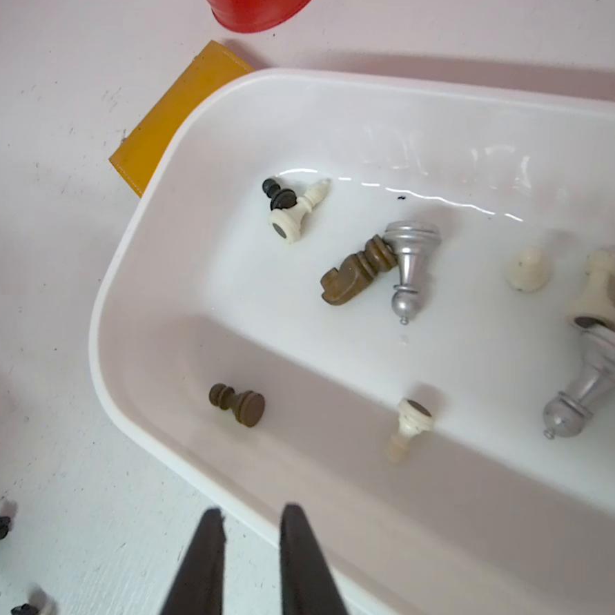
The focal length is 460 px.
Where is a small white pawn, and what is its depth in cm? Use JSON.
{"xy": [592, 308], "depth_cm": 18.0}
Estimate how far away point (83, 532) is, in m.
0.257
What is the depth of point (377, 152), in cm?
23.6
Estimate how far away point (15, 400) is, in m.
0.310
